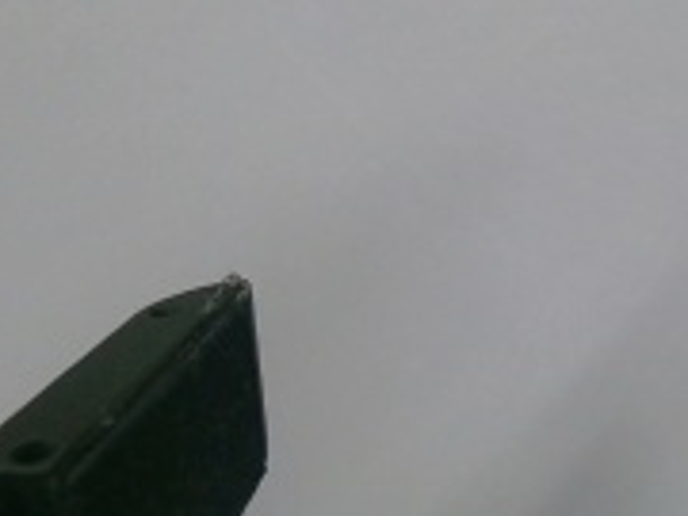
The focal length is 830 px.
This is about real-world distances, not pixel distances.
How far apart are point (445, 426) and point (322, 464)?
0.089ft

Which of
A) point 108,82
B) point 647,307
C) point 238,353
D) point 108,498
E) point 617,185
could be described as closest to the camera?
point 108,498

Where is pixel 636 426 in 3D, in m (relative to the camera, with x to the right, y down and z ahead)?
(0.062, 0.036, 0.168)

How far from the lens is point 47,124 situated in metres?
0.27

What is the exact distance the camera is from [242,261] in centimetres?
21.9

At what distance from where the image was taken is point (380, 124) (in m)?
0.24

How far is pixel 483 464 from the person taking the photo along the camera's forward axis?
0.17 metres

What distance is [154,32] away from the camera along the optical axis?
0.924 feet

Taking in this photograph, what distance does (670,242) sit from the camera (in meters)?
0.19

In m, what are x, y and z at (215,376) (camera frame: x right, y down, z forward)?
(-0.013, 0.012, 0.090)

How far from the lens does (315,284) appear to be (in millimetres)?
209

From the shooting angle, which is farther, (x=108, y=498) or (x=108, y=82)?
(x=108, y=82)

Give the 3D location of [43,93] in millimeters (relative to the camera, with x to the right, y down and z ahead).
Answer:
(-87, -49, 274)

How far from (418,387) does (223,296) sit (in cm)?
9.8

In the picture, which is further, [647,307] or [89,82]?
[89,82]

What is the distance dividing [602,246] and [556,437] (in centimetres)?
5.1

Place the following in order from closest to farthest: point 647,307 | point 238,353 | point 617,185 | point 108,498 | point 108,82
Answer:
point 108,498, point 238,353, point 647,307, point 617,185, point 108,82

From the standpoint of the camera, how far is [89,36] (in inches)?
11.29

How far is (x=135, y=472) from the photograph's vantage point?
0.08 meters

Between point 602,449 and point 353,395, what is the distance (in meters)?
0.06

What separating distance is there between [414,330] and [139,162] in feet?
0.33

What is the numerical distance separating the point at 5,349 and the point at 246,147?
7.8 cm

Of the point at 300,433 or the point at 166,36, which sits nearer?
the point at 300,433
